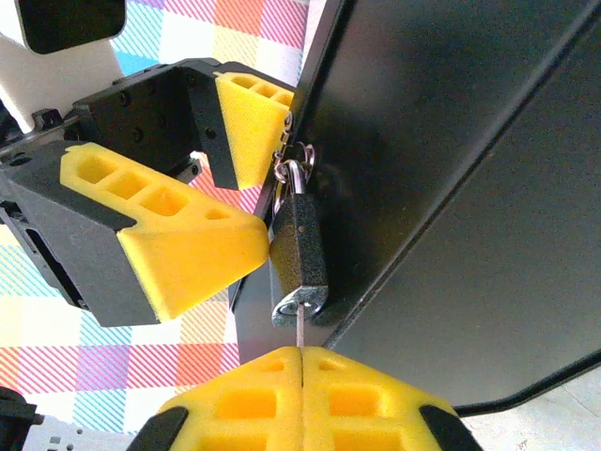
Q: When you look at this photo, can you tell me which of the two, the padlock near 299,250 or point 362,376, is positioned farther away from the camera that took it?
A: The padlock near 299,250.
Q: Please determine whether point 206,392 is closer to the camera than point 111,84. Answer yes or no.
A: Yes.
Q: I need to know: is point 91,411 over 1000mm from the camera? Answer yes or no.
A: No.
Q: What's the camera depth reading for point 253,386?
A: About 71mm.
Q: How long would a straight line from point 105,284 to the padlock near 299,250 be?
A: About 59mm.
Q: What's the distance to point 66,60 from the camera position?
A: About 130mm.
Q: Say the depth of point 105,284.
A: About 109mm.
